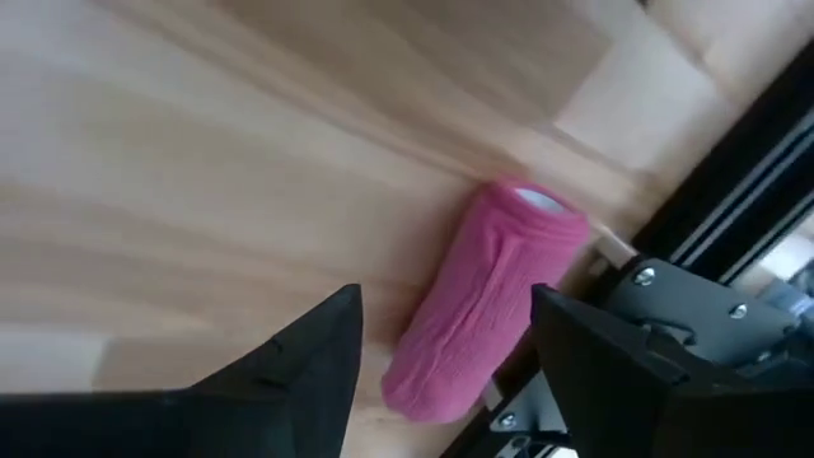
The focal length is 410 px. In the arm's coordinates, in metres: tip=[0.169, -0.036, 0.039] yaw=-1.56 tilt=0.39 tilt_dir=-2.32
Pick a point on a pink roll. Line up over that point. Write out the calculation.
Pink roll: at (524, 233)
Going straight down, the gripper lands at: (397, 190)
Offset right in the image ≈ 0.041 m
Offset up in the image ≈ -0.009 m
Image right, in the arm's axes = (cos(yaw), sin(yaw)) = (cos(-1.56), sin(-1.56)) = (0.011, -1.000)
Image up, in the arm's axes = (-sin(yaw), cos(yaw)) = (1.000, 0.011)
Move = offset right × image right + offset up × image up = 0.041 × (0.011, -1.000) + (-0.009) × (1.000, 0.011) = (-0.009, -0.041) m
Goal = tip + move = (0.169, -0.036) + (-0.009, -0.041) = (0.160, -0.077) m
Length of the move = √((-0.009)² + (-0.041)²) = 0.042 m
Lined up before the move (within 0.02 m)? 0.042 ≥ 0.02, so no
